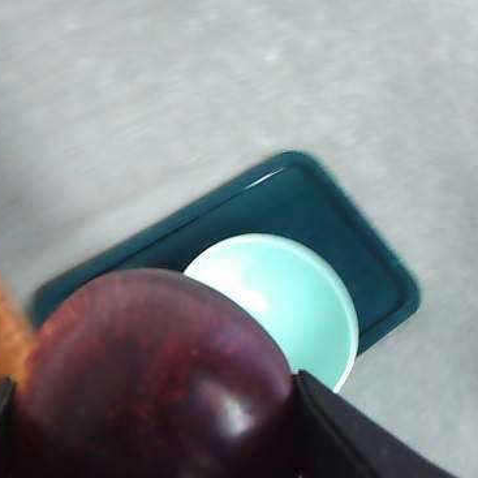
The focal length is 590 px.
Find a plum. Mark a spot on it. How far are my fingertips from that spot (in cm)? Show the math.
Where the fingertips would meet: at (161, 391), depth ≈ 12.3 cm
Plum: at (154, 427), depth ≈ 9.2 cm
Ahead = object depth - fingertip depth = 9.2 - 12.3 = -3.1 cm
Right of the fingertips ≈ -0.1 cm
Down from the fingertips ≈ -0.2 cm
Total distance = sqrt(ahead^2 + right^2 + down^2) = sqrt((-3.1)^2 + (-0.1)^2 + (-0.2)^2) = 3.1 cm
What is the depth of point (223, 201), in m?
0.469
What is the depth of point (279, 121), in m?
0.511
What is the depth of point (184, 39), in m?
0.527
